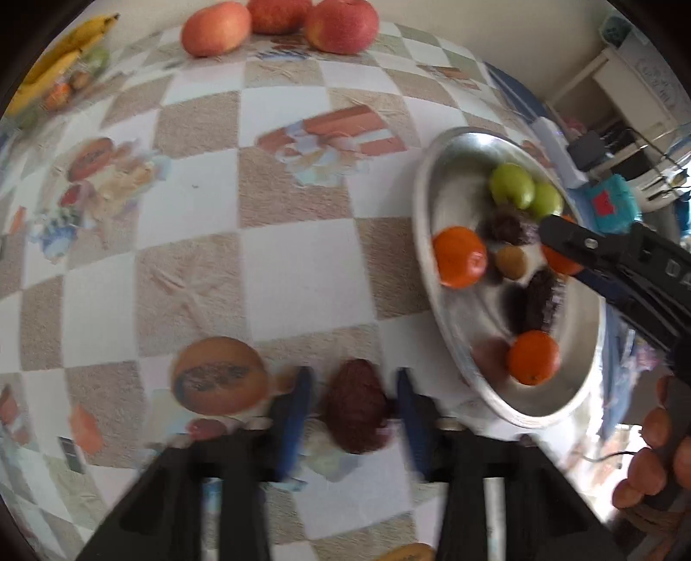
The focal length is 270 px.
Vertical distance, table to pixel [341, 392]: 0.6 in
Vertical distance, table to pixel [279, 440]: 2.0 in
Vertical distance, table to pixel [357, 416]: 0.9 in
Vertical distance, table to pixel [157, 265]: 0.0 in
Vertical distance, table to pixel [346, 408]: 0.8 in
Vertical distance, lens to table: 5.2 in
